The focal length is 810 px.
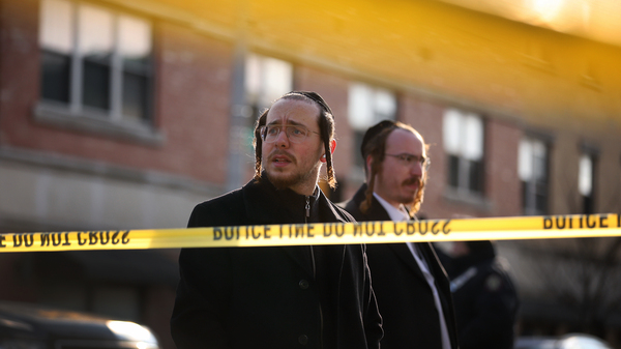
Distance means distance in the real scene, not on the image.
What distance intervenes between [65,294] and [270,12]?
19.7 ft

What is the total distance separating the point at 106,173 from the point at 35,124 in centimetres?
150

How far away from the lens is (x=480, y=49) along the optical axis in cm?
1605

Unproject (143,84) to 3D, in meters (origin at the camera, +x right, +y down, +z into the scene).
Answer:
(-3.11, -1.68, 15.05)

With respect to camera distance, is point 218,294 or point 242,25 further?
point 242,25

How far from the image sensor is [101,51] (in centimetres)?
1442

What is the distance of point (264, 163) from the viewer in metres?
3.05

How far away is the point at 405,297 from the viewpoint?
12.2 ft

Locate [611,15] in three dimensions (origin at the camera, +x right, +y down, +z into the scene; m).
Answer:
(3.47, -1.84, 9.32)

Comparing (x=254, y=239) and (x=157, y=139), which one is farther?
(x=157, y=139)

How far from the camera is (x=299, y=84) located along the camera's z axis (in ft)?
57.2

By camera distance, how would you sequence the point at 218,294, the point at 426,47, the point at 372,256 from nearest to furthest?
the point at 218,294 → the point at 372,256 → the point at 426,47

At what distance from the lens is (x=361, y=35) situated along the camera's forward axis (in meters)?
17.4

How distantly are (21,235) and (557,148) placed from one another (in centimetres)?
2301

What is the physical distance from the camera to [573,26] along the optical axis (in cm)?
1063

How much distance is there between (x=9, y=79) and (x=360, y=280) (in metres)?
11.4

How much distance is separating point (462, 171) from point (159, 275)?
427 inches

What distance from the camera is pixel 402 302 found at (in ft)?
12.1

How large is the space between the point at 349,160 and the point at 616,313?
9308mm

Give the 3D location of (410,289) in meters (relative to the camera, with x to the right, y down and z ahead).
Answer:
(0.46, 0.53, 3.76)

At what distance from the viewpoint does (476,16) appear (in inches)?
447

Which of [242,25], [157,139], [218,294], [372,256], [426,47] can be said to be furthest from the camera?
[426,47]

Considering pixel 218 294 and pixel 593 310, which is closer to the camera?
pixel 218 294
